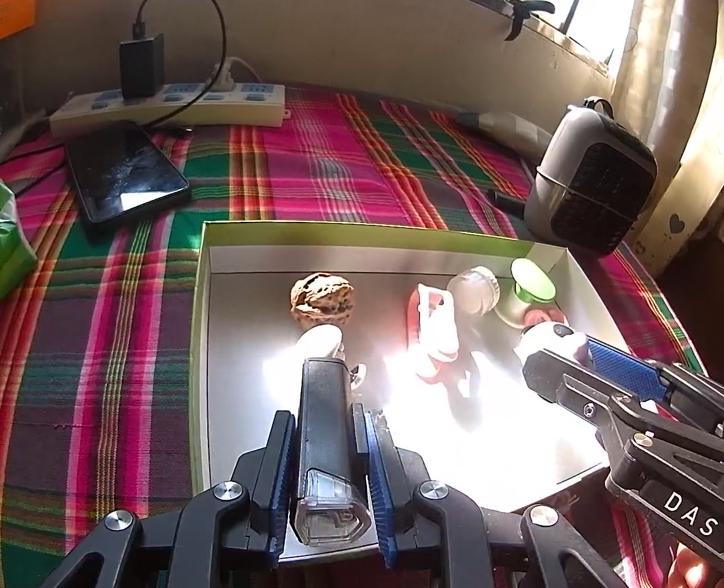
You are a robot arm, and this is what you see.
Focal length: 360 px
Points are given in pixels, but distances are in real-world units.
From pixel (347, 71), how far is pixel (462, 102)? 0.190 m
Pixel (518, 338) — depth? 0.210 m
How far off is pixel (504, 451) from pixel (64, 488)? 0.202 m
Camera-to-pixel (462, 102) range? 0.508 m
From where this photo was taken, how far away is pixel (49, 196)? 0.195 m
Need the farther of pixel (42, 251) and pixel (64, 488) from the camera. pixel (42, 251)
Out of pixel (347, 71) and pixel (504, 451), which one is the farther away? pixel (347, 71)
